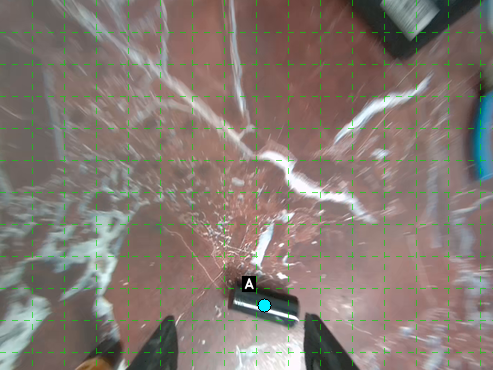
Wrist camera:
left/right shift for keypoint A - Right 17 mm
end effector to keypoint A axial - 57 mm
